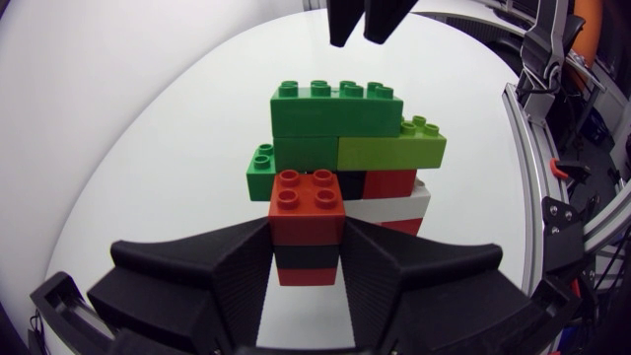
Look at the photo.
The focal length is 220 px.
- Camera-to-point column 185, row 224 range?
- around 27.3 cm
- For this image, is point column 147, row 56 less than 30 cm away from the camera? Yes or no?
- no
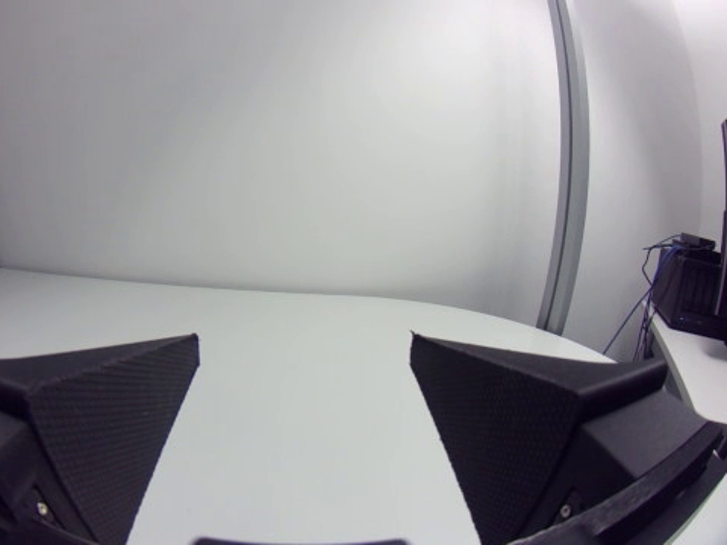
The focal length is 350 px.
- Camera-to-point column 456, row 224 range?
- around 82.9 cm
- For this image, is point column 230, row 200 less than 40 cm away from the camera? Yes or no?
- no
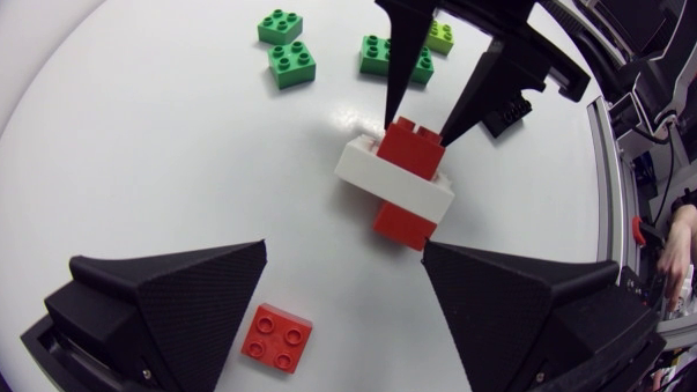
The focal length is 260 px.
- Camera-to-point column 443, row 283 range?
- around 9.3 cm
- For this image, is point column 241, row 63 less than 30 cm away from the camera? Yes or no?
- yes
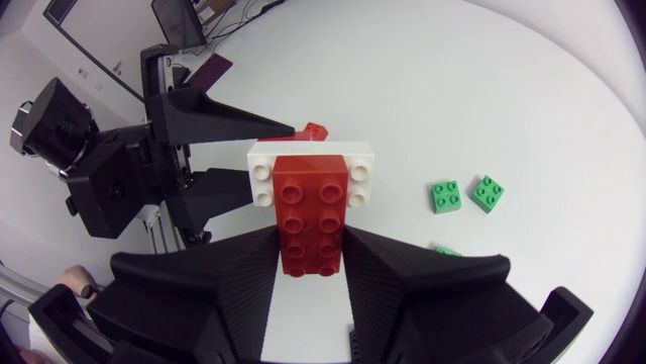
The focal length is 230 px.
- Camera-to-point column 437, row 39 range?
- around 35.1 cm
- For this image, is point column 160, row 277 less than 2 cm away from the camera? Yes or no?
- no
